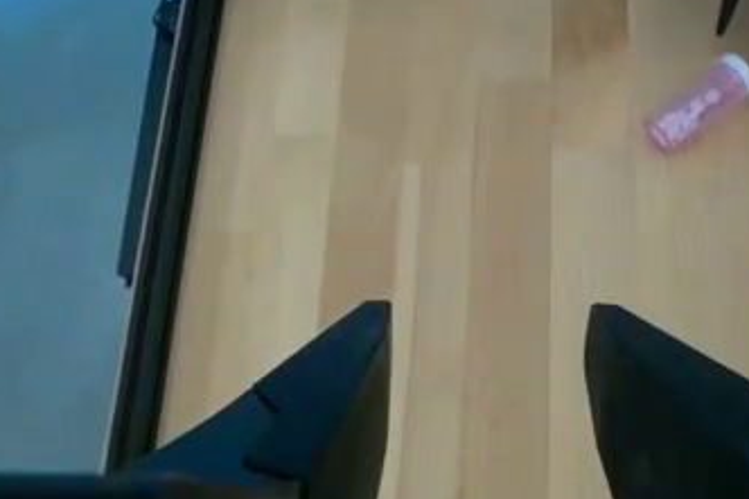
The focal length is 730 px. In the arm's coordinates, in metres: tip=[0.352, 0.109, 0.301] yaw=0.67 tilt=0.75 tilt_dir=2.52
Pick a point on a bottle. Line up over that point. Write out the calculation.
Bottle: at (705, 100)
Going straight down, the gripper lands at: (592, 452)
Error right in the image: about 0.082 m
Error up in the image: about 0.193 m
Image right, in the arm's axes = (cos(yaw), sin(yaw)) = (cos(0.67), sin(0.67)) = (0.784, 0.621)
Image up, in the arm's axes = (-sin(yaw), cos(yaw)) = (-0.621, 0.784)
Move = error right * image right + error up * image up = 0.082 * (0.784, 0.621) + 0.193 * (-0.621, 0.784) = (-0.056, 0.202) m
Goal = tip + move = (0.352, 0.109) + (-0.056, 0.202) = (0.296, 0.311) m
Length of the move = sqrt((-0.056)^2 + 0.202^2) = 0.210 m
Lined up already (within 0.02 m)? 0.210 >= 0.02, so no
